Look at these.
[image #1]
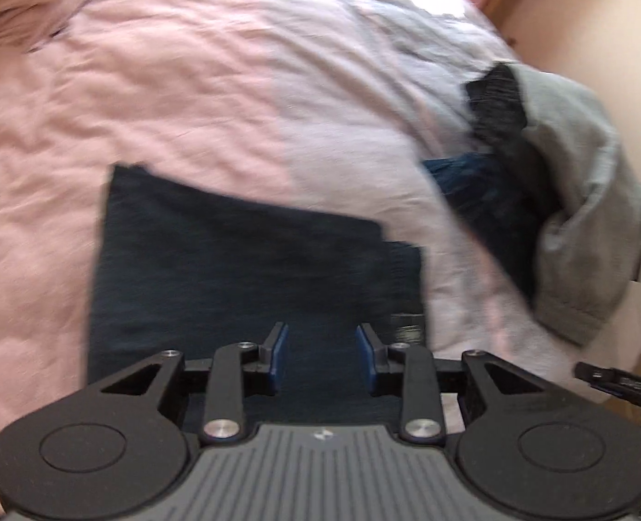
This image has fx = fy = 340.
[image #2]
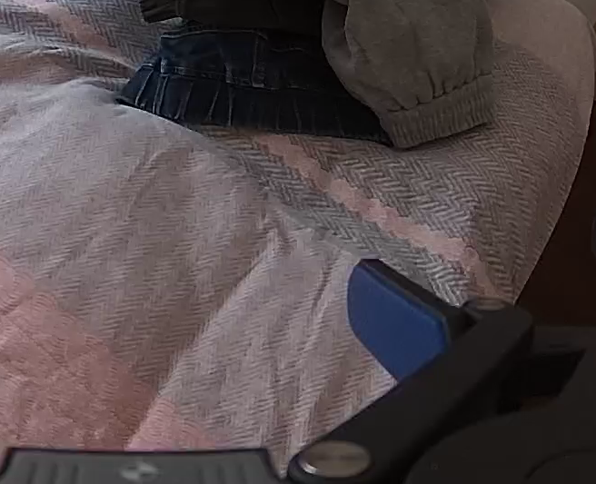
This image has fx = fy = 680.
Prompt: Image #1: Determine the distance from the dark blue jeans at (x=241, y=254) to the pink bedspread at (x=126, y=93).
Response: 314 millimeters

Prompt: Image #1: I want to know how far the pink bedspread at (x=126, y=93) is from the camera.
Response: 380 millimeters

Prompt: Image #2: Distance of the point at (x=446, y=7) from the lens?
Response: 610 millimeters

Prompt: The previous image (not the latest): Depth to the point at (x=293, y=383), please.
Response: 278 millimeters

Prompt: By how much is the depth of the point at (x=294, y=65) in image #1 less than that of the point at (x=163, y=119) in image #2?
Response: 114 millimeters

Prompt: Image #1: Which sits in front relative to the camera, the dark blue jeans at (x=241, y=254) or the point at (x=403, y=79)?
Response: the dark blue jeans at (x=241, y=254)

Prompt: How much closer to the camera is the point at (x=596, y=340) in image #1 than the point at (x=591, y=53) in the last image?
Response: 400 millimeters

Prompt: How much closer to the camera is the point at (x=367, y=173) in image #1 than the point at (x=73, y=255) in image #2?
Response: 96 millimeters

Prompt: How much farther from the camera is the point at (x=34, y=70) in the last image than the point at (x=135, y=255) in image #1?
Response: 342 millimeters

